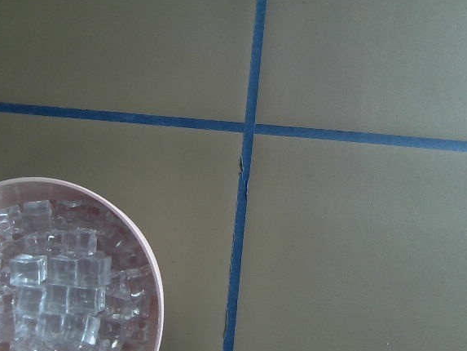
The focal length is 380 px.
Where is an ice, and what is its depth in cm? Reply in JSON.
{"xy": [27, 268], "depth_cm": 32.0}
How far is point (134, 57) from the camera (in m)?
0.389
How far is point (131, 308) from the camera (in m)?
0.321
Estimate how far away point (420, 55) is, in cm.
37.6
